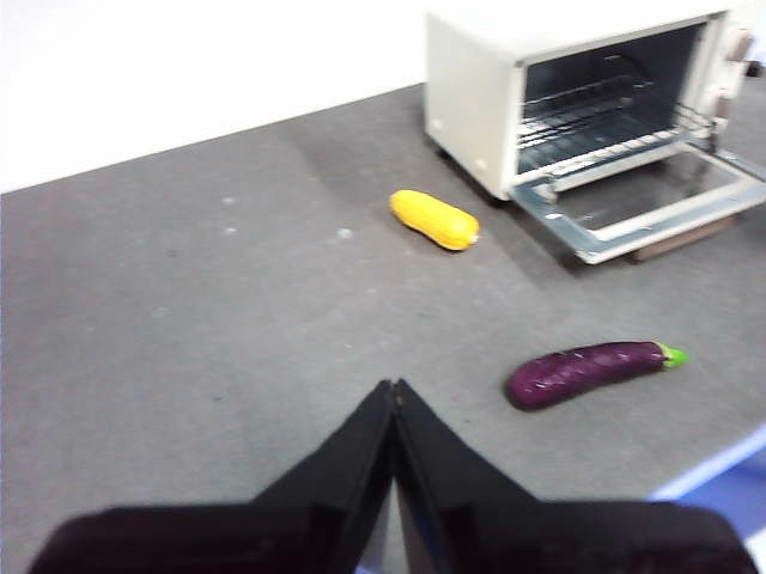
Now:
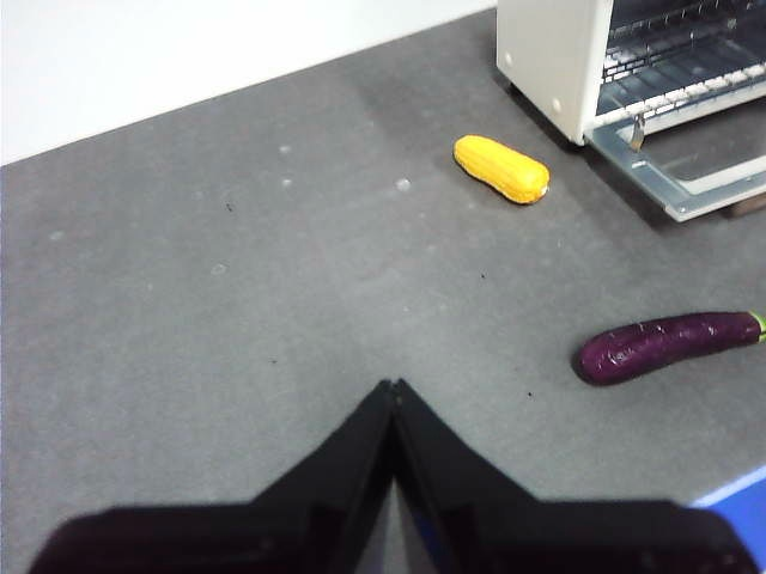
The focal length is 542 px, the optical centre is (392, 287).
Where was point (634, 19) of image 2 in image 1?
[545, 94]
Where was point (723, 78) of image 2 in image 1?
[623, 144]
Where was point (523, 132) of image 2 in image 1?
[453, 189]
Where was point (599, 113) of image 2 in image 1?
[519, 172]
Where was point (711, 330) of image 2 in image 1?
[623, 357]
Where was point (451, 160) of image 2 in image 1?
[388, 212]
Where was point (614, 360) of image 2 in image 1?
[542, 385]
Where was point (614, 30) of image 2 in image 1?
[528, 102]
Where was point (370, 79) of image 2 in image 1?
[312, 140]
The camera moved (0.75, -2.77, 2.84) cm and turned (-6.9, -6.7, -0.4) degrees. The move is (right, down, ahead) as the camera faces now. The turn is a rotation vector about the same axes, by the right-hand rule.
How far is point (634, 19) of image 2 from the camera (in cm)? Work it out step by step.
Same point in image 1: (545, 94)
Lens distortion: small
With the camera's turn undone = (545, 94) rotated by (6.9, 6.7, 0.4) degrees = (628, 8)
Disparity in y = 8 − 19 = -11 px
Pixels from centre = 8 − 287 = -279 px
Depth = (focal length × move down − pixels from centre × move ahead) / disparity = (542 × (-2.77) − (-279) × 2.84) / (-11) = (-1501.34 − (-792.36)) / (-11) = -708.98 / (-11) = 64.5 cm
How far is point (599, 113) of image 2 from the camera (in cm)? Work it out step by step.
Same point in image 1: (519, 172)
Lens distortion: small
With the camera's turn undone = (519, 172) rotated by (6.9, 6.7, 0.4) degrees = (595, 97)
Disparity in y = 97 − 113 = -16 px
Pixels from centre = 97 − 287 = -190 px
Depth = (focal length × move down − pixels from centre × move ahead) / disparity = (542 × (-2.77) − (-190) × 2.84) / (-16) = (-1501.34 − (-539.6)) / (-16) = -961.74 / (-16) = 60.1 cm
